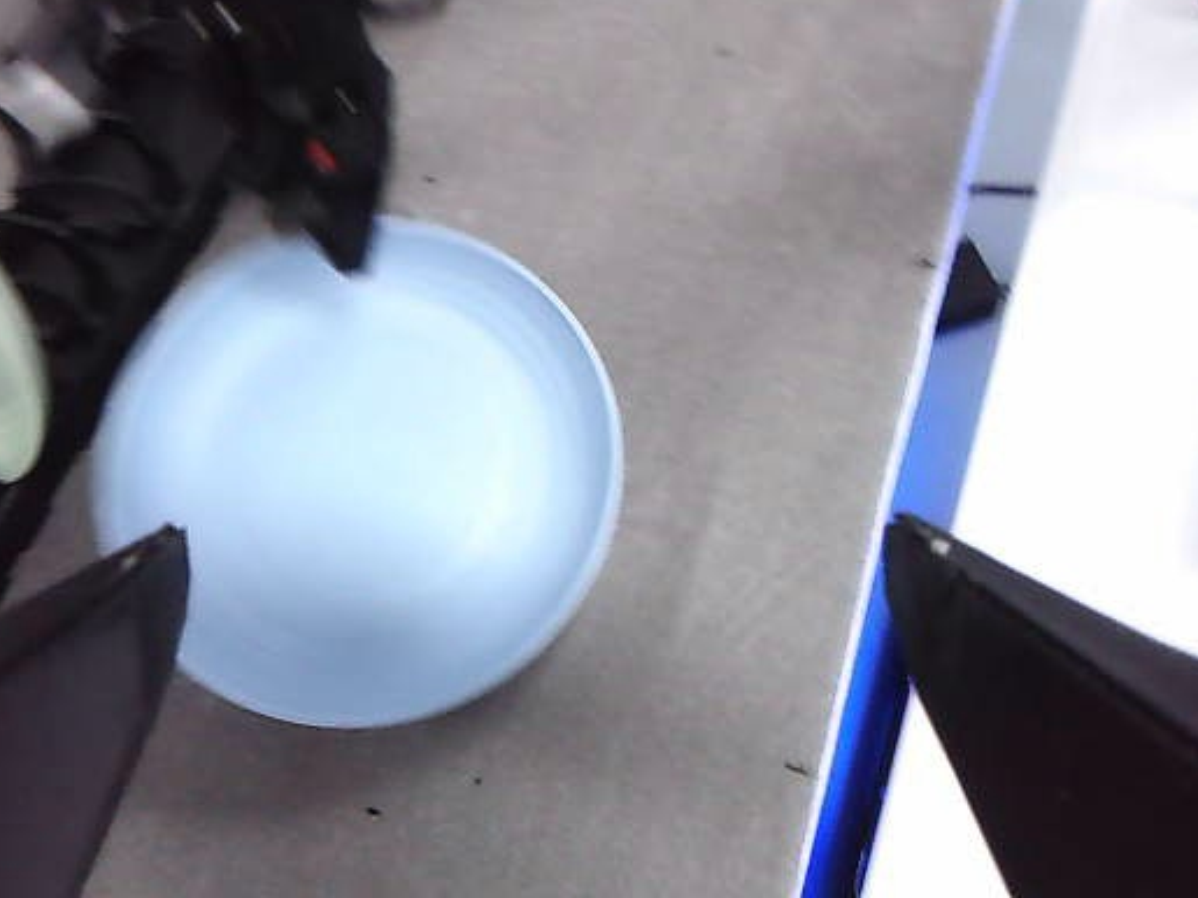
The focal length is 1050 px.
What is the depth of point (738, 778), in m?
0.384
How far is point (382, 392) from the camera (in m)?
0.435
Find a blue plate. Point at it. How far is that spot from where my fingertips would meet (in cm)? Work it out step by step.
Where the fingertips would meet: at (538, 554), depth ≈ 13.3 cm
Blue plate: at (384, 450), depth ≈ 42.7 cm
Ahead = object depth − fingertip depth = 42.7 − 13.3 = 29.4 cm
Right of the fingertips ≈ -6.2 cm
Down from the fingertips ≈ 1.7 cm
Straight-line distance = √(ahead² + right² + down²) = √(29.4² + (-6.2)² + 1.7²) = 30.1 cm
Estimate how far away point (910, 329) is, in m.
0.450
